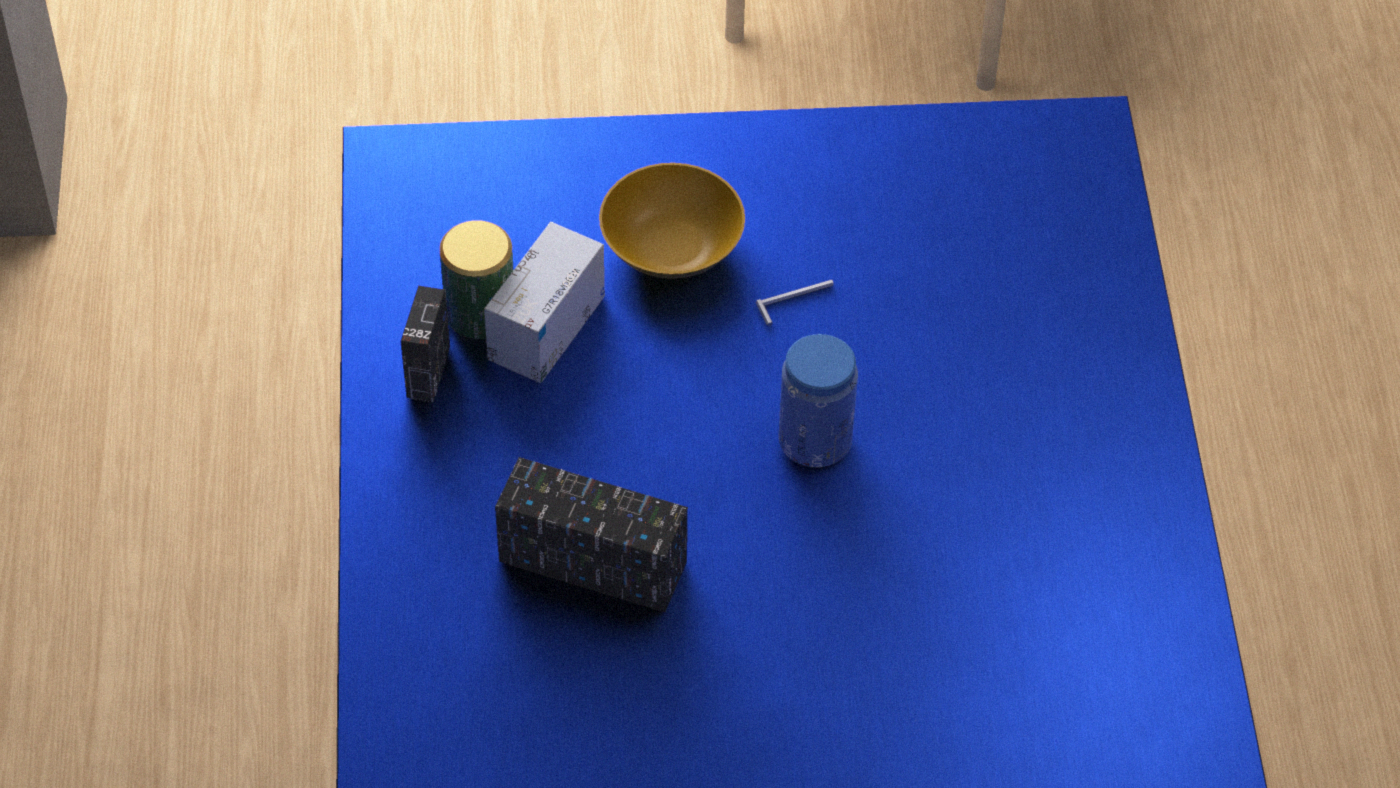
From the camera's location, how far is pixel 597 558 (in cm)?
291.1

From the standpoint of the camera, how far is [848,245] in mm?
3228

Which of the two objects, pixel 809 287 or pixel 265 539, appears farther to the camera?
pixel 265 539

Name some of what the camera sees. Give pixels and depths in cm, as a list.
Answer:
- hex key [787,296]: 317.9 cm
- bowl [672,219]: 324.2 cm

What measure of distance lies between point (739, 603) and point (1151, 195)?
62.83 inches

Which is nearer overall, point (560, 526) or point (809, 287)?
point (560, 526)

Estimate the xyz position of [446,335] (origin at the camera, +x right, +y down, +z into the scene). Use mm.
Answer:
(-259, -60, 3109)

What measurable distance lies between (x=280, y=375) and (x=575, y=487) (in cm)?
130.0

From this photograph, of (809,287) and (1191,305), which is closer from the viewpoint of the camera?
(809,287)

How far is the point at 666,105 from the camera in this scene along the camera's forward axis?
4440 mm

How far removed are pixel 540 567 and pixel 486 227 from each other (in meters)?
0.369

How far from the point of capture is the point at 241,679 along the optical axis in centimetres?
383.8

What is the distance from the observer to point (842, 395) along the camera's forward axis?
2.965 m

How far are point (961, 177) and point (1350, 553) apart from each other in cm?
99.4

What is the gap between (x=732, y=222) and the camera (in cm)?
321.0

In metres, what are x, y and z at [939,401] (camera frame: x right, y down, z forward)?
(0.244, 0.008, 3.104)

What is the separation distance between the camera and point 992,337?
10.352 ft

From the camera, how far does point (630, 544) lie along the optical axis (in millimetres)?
2877
